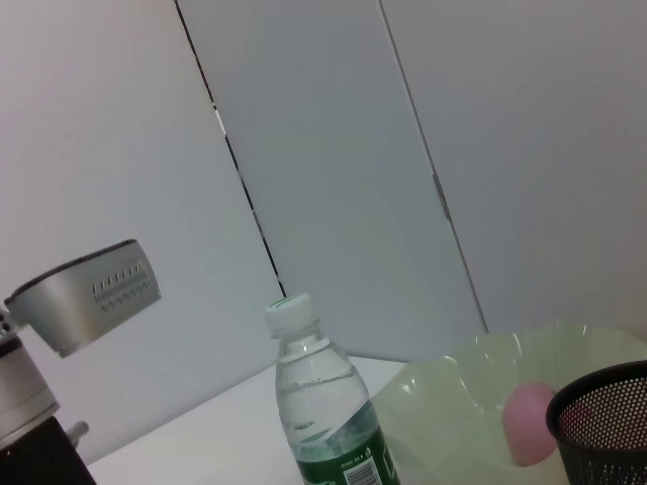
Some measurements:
Prompt: What's the range from the camera to point <131, 194> in cm? No need to be exact. Number only.
Response: 84

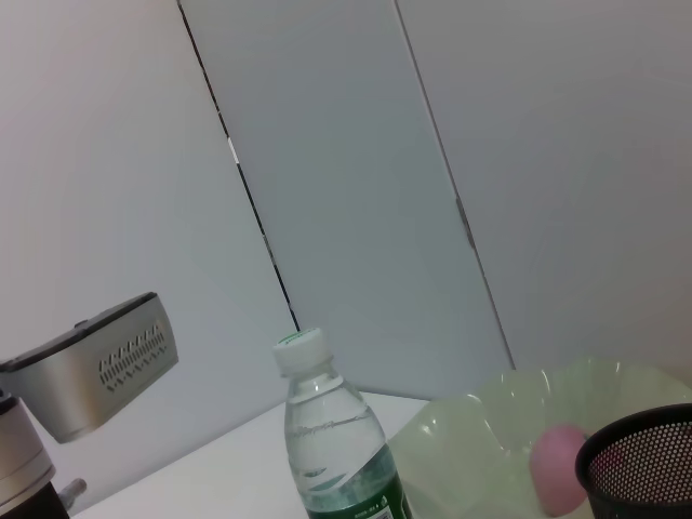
Prompt: What's the range from the camera to point <558, 372> in cm? No need to be exact. Number only.
Response: 54

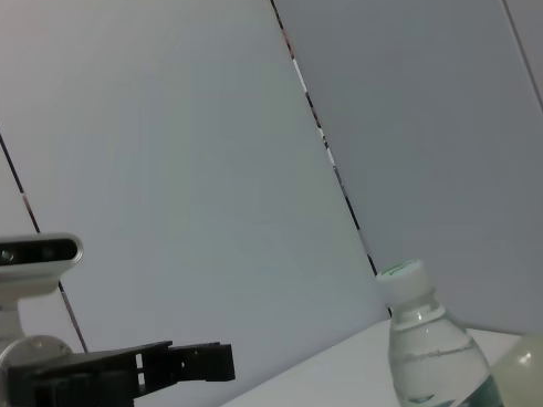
Prompt: What's the range from the camera to point <263, 393> in cm? No need to be exact. Number only.
Response: 85

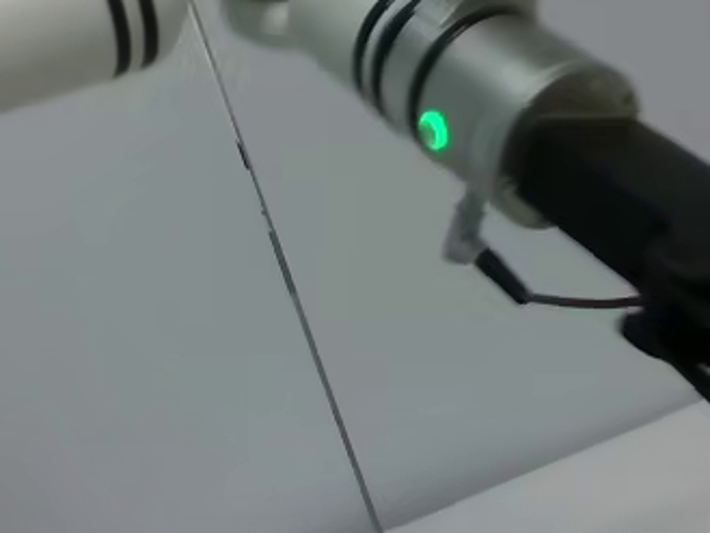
Prompt: What's the range from the camera to point <26, 339> in cm? No need to be exact. Number only.
Response: 84

